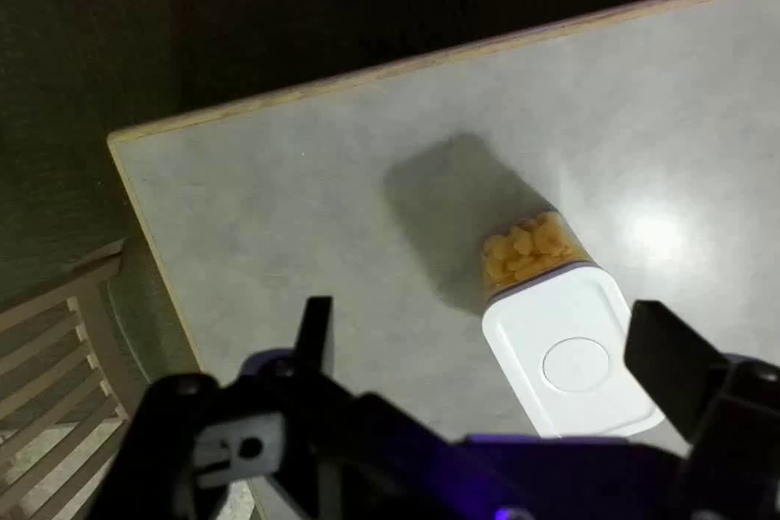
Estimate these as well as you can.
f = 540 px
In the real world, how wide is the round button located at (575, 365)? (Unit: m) 0.052 meters
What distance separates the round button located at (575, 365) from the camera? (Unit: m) 0.431 meters
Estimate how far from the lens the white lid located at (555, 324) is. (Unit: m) 0.419 meters
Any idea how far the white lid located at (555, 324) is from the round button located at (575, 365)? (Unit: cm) 4.1 centimeters
